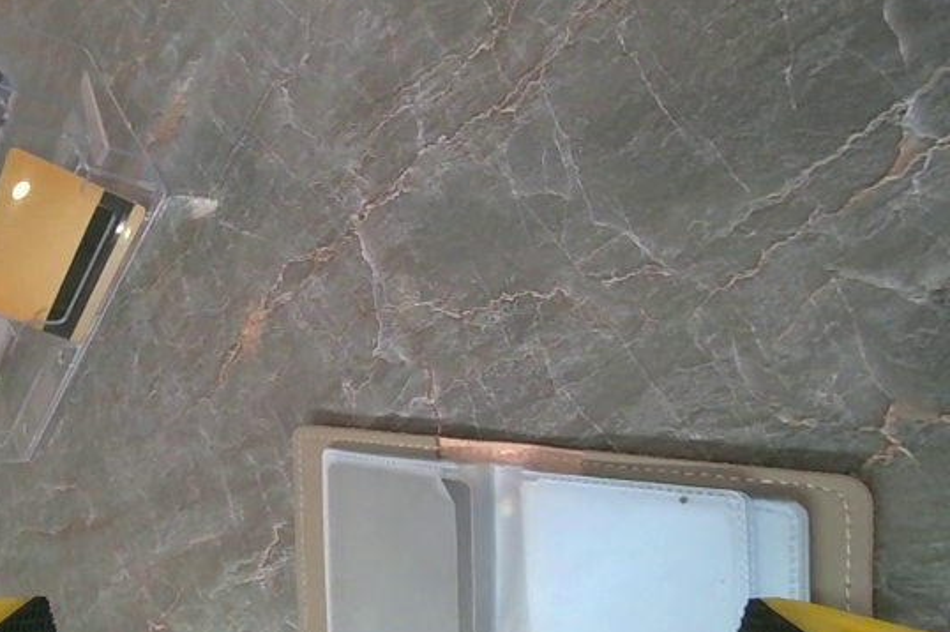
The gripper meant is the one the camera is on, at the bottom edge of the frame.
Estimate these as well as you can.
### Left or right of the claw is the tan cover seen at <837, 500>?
Right.

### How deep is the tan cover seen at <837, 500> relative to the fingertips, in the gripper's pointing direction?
1.7 inches in the pointing direction.

